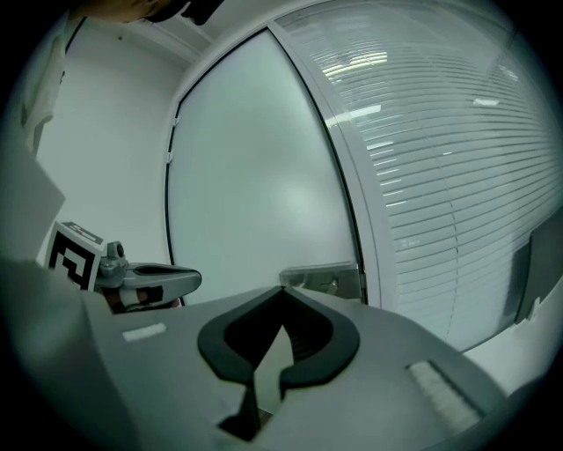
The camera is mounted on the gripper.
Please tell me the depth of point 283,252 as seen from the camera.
30 centimetres.

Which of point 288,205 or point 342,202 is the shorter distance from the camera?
Point 342,202.

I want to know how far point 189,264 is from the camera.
51 centimetres.

